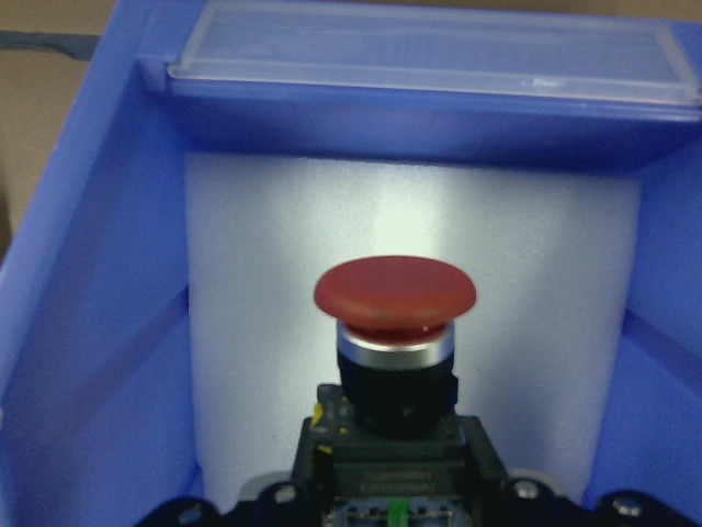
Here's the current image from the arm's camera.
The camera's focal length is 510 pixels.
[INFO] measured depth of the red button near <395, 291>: 13.2 cm
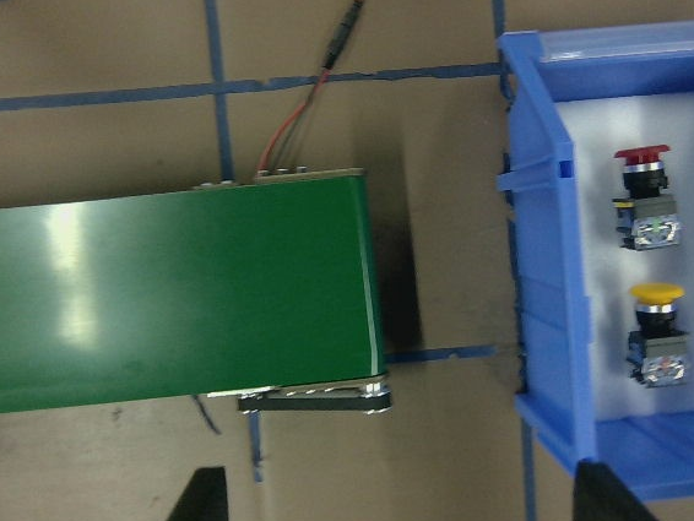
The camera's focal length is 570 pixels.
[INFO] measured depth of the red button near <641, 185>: 43.1 cm
